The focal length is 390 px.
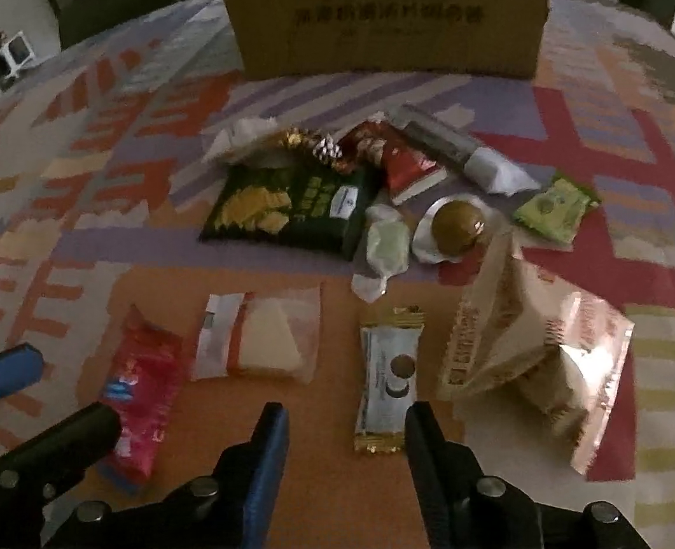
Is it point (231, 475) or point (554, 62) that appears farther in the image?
point (554, 62)

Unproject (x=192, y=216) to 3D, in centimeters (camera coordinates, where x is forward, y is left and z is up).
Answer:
(21.8, 8.5, 3.5)

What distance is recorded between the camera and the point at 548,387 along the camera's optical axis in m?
0.111

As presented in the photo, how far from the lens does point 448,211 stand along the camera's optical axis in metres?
0.175

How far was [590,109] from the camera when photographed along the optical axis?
0.758 ft

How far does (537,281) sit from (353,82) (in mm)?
221

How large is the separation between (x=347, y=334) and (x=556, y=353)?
85mm

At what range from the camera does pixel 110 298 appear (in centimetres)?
19.6

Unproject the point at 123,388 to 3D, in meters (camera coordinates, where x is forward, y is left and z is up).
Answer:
(0.132, 0.084, -0.043)

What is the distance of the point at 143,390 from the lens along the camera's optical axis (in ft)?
0.451

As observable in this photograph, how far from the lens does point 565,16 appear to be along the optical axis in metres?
0.348

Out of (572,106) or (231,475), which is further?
(572,106)

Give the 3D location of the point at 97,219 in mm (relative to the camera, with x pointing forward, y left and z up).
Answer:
(238, 168, 42)

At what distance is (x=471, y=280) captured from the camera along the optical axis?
168 mm

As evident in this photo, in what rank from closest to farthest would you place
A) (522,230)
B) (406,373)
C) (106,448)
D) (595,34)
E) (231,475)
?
(231,475)
(106,448)
(406,373)
(522,230)
(595,34)

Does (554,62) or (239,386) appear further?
(554,62)

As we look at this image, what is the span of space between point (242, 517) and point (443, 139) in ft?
0.651

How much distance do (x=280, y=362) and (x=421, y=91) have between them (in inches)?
8.39

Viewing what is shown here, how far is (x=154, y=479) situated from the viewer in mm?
138

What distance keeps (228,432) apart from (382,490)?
0.216ft

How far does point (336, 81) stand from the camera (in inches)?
10.96

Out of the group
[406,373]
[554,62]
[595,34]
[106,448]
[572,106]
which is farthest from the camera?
[595,34]

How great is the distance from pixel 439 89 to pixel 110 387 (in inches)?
10.65
